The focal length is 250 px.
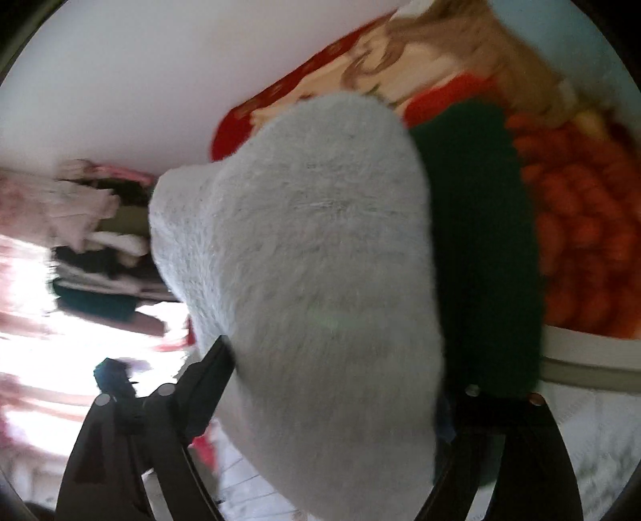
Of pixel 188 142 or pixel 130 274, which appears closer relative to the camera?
pixel 188 142

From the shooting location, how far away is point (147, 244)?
122.0 centimetres

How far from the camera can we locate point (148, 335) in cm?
134.3

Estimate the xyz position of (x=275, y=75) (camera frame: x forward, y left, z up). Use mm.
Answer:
(565, 135, 561)

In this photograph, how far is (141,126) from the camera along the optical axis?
698 millimetres

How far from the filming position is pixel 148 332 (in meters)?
1.35

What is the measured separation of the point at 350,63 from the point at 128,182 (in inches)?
59.84

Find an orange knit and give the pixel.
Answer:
[577, 241]

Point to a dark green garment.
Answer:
(481, 249)

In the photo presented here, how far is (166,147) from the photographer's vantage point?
34.91 inches

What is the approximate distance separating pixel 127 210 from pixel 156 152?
51.2cm

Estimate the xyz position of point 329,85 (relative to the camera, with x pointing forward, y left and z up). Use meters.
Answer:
(0.449, -0.021, 0.401)

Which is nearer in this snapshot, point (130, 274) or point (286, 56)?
point (286, 56)

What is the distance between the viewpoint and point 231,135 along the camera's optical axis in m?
0.71

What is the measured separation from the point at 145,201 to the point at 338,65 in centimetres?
149.9

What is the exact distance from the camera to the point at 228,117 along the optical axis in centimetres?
72.9

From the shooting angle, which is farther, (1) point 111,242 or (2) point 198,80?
(1) point 111,242

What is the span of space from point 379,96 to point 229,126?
585 mm

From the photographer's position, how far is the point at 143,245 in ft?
3.90
